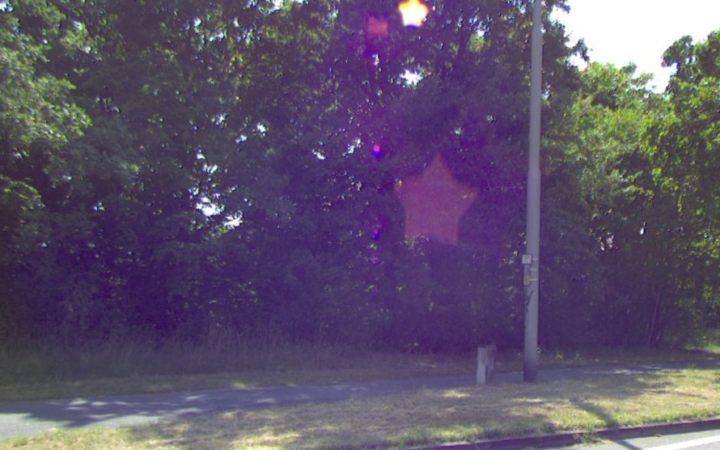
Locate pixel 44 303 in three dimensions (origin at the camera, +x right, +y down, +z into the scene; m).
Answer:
(-7.23, 1.74, 18.49)

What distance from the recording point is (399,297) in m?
21.6

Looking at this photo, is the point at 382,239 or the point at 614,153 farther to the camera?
the point at 614,153

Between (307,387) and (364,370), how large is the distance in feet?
10.2

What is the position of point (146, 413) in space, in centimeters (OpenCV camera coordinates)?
(-286, 244, 1060)

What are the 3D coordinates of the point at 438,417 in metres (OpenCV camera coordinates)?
(1.03, 2.43, 10.34)

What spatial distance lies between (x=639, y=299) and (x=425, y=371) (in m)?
14.4

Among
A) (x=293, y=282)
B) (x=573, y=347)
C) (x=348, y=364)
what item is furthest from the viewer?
(x=573, y=347)

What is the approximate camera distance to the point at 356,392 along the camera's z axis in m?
13.6

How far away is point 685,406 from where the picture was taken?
39.4ft

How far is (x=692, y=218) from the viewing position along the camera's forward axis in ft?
86.0

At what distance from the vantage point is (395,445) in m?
8.70

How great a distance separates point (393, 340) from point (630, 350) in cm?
884

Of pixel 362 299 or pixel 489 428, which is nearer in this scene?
pixel 489 428

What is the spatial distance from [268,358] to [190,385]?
3.50 meters

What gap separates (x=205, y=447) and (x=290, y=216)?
1078 cm

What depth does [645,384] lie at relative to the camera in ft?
51.1

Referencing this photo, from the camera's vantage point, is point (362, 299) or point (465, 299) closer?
point (362, 299)

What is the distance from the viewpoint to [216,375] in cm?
1495

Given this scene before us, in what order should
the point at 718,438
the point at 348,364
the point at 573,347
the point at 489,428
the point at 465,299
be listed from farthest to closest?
the point at 573,347, the point at 465,299, the point at 348,364, the point at 718,438, the point at 489,428

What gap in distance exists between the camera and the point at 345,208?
2073 centimetres

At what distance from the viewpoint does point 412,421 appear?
995 cm

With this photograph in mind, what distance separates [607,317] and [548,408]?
765 inches
